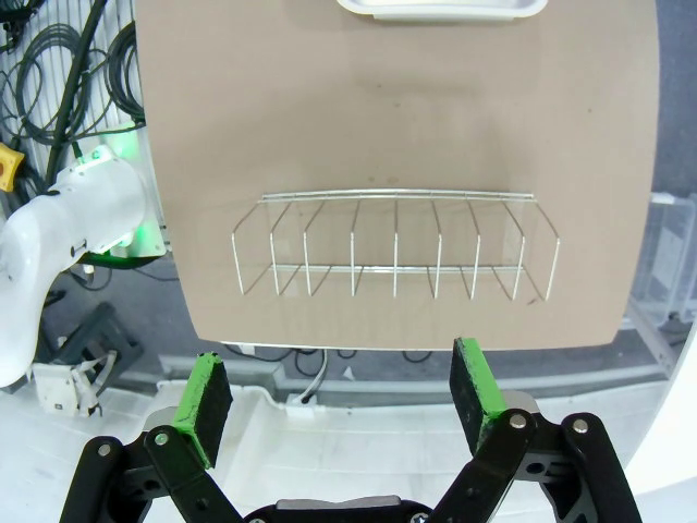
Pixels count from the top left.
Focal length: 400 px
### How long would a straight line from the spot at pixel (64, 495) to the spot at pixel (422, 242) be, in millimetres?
2025 mm

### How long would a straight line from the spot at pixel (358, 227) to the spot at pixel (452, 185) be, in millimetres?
112 mm

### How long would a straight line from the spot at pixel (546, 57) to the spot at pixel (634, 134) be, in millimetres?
132 mm

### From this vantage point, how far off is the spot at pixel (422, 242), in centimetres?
43.1 cm

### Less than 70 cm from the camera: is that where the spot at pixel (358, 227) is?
Yes

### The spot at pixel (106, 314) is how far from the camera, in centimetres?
184.2 cm

